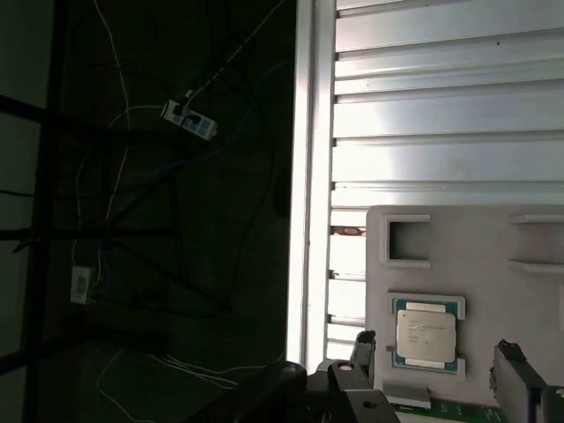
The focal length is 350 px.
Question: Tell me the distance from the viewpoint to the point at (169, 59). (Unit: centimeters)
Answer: 126.9

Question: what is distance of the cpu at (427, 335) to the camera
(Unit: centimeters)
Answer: 26.7

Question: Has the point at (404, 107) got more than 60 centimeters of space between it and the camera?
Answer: no

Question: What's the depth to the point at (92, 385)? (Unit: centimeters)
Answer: 134.9

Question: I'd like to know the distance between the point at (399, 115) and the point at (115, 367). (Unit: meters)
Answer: 1.421

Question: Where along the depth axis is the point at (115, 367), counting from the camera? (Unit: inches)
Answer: 52.0

